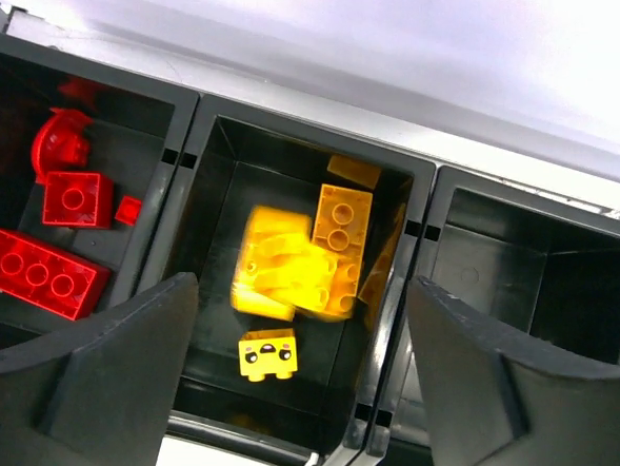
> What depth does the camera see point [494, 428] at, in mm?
Approx. 76 mm
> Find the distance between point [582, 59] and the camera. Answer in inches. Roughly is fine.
Approx. 7 in
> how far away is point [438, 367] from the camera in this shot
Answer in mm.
Approx. 110 mm
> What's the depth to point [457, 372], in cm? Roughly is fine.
Approx. 10 cm
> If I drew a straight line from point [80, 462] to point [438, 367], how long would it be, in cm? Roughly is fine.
Approx. 9 cm
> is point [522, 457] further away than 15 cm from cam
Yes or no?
No
